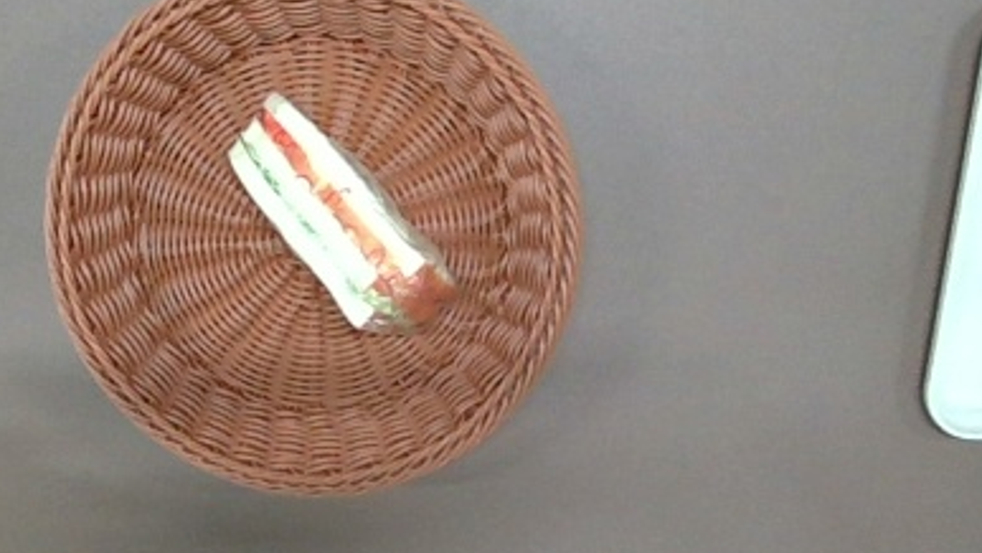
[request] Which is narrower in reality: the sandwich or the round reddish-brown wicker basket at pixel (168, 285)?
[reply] sandwich
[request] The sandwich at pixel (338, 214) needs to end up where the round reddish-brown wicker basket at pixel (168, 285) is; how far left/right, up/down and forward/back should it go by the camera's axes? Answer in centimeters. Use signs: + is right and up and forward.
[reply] [-10.7, -2.4, +9.6]
